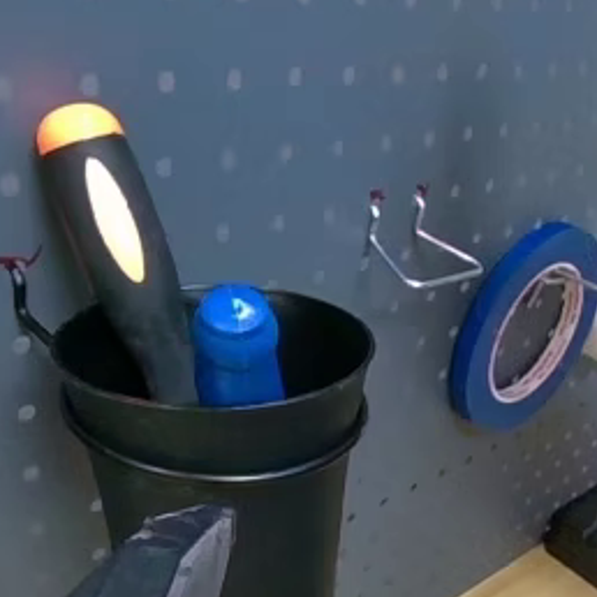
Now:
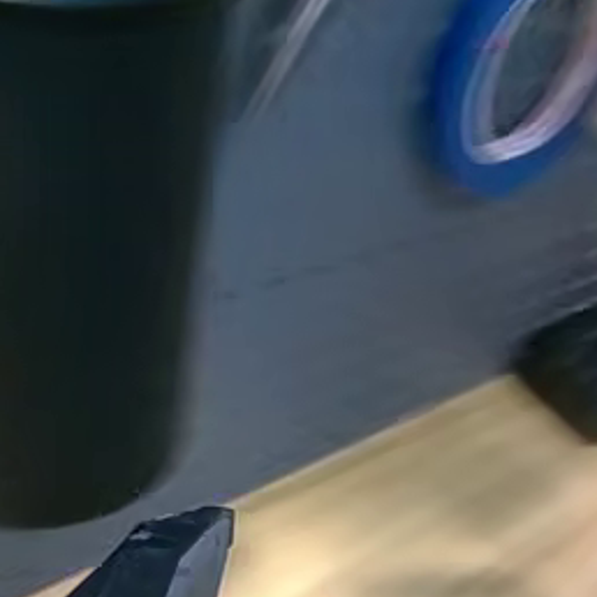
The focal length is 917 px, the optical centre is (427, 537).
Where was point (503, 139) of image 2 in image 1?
[511, 387]
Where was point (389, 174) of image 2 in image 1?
[431, 428]
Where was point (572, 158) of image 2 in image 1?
[567, 383]
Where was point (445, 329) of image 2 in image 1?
[483, 524]
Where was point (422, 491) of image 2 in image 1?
out of view
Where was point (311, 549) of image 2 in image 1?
out of view
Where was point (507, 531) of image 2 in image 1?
out of view
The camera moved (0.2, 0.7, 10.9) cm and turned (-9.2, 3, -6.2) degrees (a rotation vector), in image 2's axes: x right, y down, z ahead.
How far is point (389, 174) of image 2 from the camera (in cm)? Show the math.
In image 1: (431, 428)
Lens distortion: small
Corrected for the turn = (431, 428) rotated by (9.2, -3, 6.2) degrees = (403, 273)
Disparity in y = 273 - 174 = 99 px
Pixels from centre = 273 - 537 = -264 px
Depth = (focal length · move down - pixels from centre · move ahead) / disparity = (917 · 0.7 - (-264) · 10.9) / 99 = (641.9 - (-2877.6)) / 99 = 3519.5 / 99 = 35.6 cm
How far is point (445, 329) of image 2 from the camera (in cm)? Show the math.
In image 1: (483, 524)
Lens distortion: small
Corrected for the turn = (483, 524) rotated by (9.2, -3, 6.2) degrees = (445, 379)
Disparity in y = 379 - 329 = 50 px
Pixels from centre = 379 - 537 = -158 px
Depth = (focal length · move down - pixels from centre · move ahead) / disparity = (917 · 0.7 - (-158) · 10.9) / 50 = (641.9 - (-1722.2)) / 50 = 2364.1 / 50 = 47.3 cm
